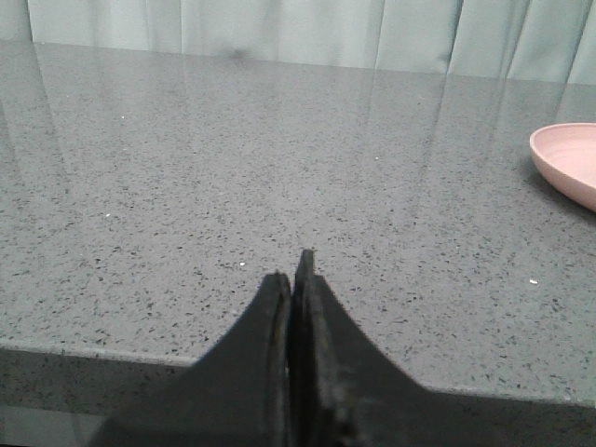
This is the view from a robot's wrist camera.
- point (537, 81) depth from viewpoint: 0.73 m
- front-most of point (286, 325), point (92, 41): Point (286, 325)
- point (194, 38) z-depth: 0.74 m
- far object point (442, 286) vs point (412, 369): Point (442, 286)
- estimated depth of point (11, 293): 0.22 m
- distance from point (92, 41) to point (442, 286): 0.73 m
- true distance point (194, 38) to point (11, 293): 0.61 m
